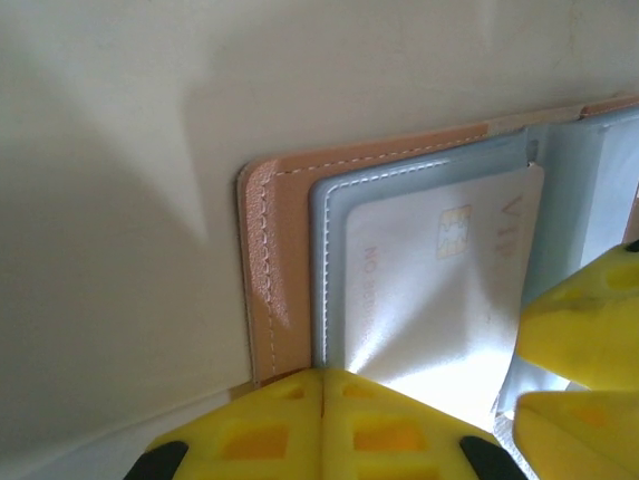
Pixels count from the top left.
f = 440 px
From where the camera sits, does the point at column 170, row 282 lie nearer than the point at column 507, row 25? -> yes
From the camera, how far is the point at column 178, row 227? Reply in plain English. -> Seen from the camera, the point at column 178, row 227 lies at a depth of 67 mm.
I want to know how far the point at column 423, row 46 is from the camera. Reply in plain English. -> Along the camera's viewing axis, the point at column 423, row 46 is 84 mm out.
Say how much deeper the point at column 468, row 136 sits than the point at column 148, row 180. Reply in plain English. -> Depth-wise, the point at column 468, row 136 exceeds the point at column 148, row 180 by 33 mm.
What is the depth value of the point at column 181, row 380? Reply in plain English. -> The range from the camera to the point at column 181, row 380 is 77 mm.
